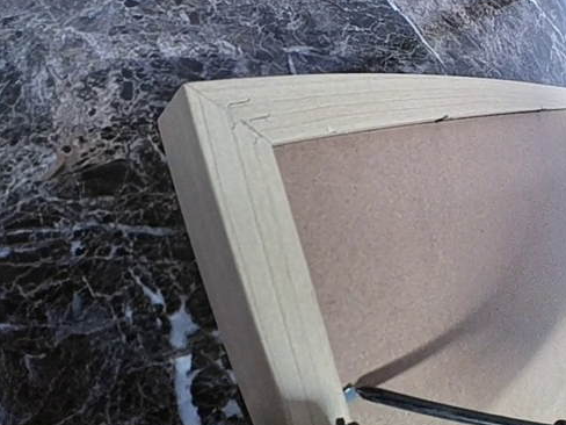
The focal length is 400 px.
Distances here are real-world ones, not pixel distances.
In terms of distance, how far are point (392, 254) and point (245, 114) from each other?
0.218ft

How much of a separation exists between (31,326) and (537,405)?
9.56 inches

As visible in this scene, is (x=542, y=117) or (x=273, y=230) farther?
(x=542, y=117)

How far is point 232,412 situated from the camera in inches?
4.15

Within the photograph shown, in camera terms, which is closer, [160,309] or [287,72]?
[160,309]

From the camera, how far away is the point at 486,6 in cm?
25.3

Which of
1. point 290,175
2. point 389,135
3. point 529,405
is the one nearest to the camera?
point 290,175

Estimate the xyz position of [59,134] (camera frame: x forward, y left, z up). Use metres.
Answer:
(0.091, 0.058, 0.021)

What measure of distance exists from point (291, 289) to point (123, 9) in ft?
0.315

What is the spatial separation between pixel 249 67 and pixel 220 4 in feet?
0.086

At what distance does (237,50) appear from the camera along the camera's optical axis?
12.5 centimetres

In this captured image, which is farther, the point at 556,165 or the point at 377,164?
the point at 556,165

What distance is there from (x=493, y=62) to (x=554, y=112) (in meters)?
0.065

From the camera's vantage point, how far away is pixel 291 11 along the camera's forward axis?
0.141 metres

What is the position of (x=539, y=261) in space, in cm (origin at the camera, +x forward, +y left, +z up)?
(19.0, -14.4, -2.6)

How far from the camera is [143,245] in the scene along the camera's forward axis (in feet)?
0.328

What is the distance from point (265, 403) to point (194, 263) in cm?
4.3

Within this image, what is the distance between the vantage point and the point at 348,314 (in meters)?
0.115

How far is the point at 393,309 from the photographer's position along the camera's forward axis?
4.88 inches

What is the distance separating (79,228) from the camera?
9.1 centimetres

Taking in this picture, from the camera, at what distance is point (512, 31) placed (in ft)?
0.903

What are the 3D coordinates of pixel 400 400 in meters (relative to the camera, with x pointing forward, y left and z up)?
(0.109, -0.036, -0.057)

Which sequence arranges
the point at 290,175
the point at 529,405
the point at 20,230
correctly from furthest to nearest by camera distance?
the point at 529,405, the point at 290,175, the point at 20,230
